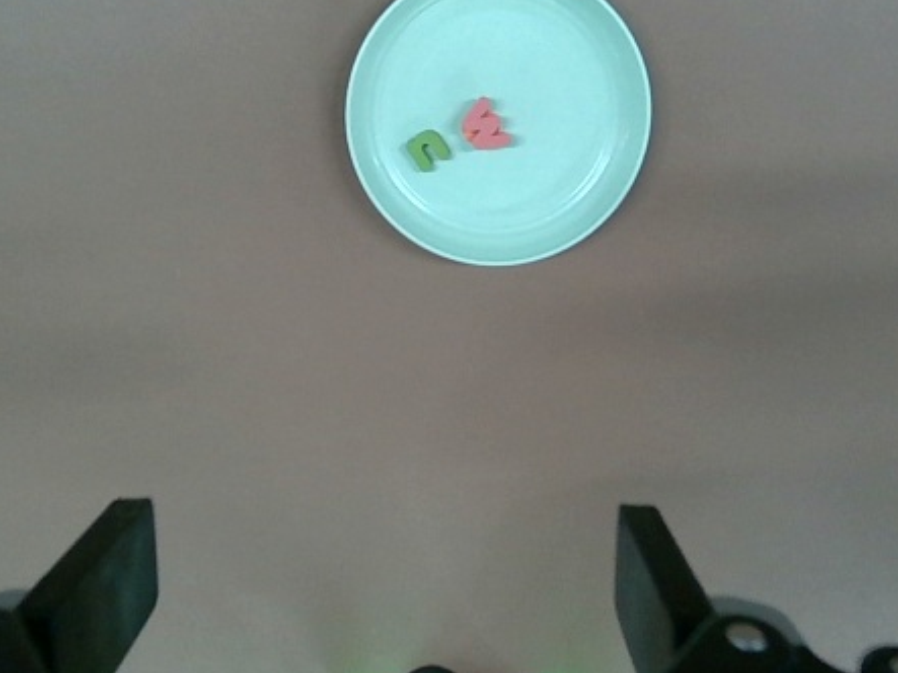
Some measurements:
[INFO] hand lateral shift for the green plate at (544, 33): 0.08 m to the right
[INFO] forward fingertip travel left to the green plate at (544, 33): 0.37 m
